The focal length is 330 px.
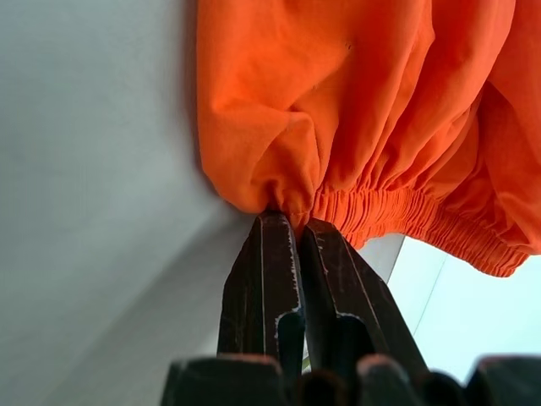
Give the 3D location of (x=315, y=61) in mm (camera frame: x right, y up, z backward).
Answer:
(12, 34, -82)

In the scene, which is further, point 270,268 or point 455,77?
point 455,77

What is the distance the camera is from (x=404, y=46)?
8.3 centimetres

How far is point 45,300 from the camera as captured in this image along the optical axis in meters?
0.068

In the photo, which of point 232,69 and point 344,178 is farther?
point 344,178

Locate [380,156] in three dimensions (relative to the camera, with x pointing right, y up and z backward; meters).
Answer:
(0.037, 0.015, -0.108)

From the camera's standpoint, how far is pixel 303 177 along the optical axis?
0.274 ft

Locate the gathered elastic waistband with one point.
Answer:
[397,212]

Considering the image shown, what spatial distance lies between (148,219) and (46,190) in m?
0.023

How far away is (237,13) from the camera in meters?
0.065

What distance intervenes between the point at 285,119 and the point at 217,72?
0.061 feet

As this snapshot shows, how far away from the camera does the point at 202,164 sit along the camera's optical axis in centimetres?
7.9

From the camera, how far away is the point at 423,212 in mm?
150

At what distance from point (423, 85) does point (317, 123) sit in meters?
0.040

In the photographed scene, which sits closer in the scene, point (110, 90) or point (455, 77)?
point (110, 90)

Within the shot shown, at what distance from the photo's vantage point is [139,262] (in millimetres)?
81

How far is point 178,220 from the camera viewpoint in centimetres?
8.7
